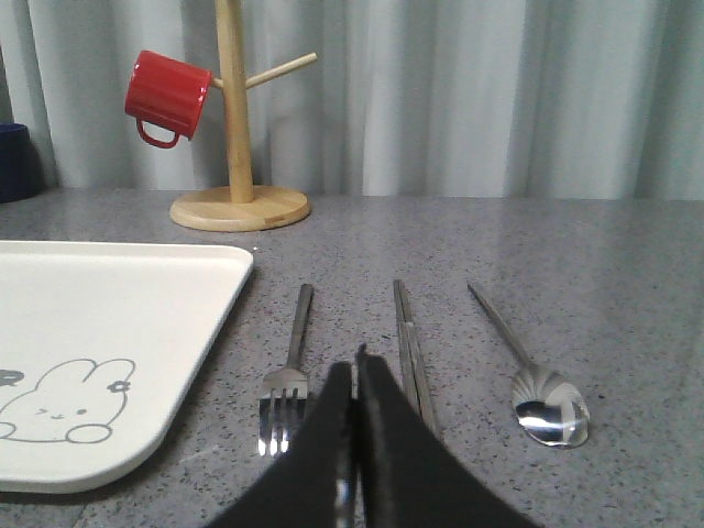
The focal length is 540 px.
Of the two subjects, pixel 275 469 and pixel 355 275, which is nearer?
pixel 275 469

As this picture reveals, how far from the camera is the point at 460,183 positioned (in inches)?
26.30

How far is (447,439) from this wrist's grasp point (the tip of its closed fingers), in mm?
161

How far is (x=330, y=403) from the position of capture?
93 mm

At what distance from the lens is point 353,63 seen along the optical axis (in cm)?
62.5

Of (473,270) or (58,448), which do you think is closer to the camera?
(58,448)

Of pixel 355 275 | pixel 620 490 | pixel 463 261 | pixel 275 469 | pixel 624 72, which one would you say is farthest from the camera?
pixel 624 72

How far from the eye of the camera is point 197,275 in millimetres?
432

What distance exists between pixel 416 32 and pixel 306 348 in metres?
0.416

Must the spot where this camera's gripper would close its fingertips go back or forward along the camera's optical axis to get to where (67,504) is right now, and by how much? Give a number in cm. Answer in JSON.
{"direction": "forward", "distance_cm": 10.4}

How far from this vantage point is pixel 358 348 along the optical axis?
0.334 m

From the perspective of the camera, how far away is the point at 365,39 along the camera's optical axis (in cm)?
60.9

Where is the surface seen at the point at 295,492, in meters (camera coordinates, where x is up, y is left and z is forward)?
(-0.030, 0.007, 0.068)

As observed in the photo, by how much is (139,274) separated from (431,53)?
15.78 inches

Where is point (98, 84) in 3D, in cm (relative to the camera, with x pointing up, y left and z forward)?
(20.3, 30.4, 66.5)

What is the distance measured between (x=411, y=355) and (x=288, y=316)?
9.6cm

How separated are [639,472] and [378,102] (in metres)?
0.481

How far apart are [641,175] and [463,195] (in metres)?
0.211

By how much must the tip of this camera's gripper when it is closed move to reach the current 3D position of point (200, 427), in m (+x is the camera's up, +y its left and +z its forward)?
(-0.054, 0.075, 0.148)

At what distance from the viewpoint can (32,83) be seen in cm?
65.6

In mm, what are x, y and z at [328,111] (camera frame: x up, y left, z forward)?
(167, 24, 650)

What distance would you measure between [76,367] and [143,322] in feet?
0.188

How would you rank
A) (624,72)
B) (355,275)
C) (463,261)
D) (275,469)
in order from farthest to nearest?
(624,72) > (463,261) > (355,275) > (275,469)

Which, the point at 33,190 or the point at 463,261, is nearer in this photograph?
the point at 463,261

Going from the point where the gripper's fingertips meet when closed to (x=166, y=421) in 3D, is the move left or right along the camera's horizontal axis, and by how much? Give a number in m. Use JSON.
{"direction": "left", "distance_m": 0.085}

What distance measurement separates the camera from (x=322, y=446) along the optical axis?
80 mm

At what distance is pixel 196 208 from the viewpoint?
22.62 inches
